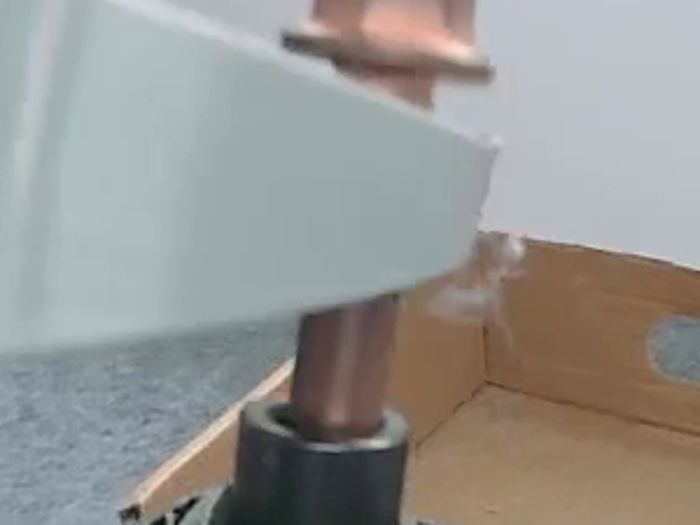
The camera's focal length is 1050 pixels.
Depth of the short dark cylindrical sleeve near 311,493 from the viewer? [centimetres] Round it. about 11 centimetres
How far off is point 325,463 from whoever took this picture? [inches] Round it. about 4 inches
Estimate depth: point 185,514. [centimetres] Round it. about 12 centimetres
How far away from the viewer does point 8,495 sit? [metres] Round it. about 0.35 metres
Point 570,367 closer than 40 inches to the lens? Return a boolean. true
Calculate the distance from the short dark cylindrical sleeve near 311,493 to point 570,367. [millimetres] about 282 millimetres
